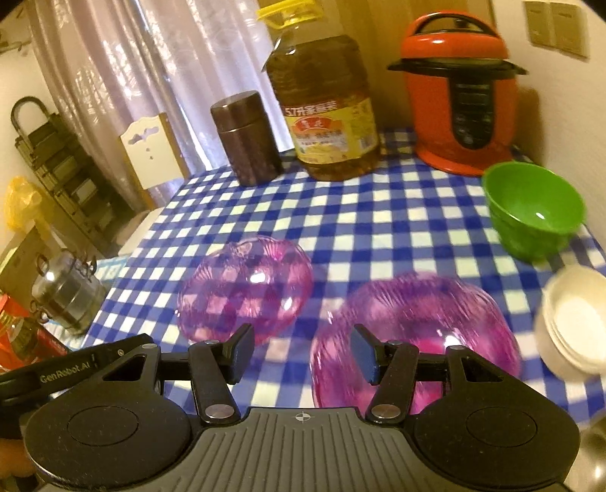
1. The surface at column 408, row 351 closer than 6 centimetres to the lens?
No.
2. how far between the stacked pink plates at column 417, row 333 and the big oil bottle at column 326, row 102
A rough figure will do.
36 centimetres.
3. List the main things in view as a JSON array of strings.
["oil bottle", "electric cooker", "brown canister", "bowl", "purple plastic dishes", "white containers", "checkered tablecloth", "chair", "curtain", "wall switches", "black gripper"]
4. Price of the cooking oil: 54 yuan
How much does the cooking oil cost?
The cooking oil costs 54 yuan.
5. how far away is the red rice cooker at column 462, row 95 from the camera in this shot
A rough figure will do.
32 centimetres.
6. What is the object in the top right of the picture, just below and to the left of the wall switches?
It is an orange-red electric cooker with a black handle and a dark control panel.
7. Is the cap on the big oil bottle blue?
No, the cap on the big oil bottle is yellow.
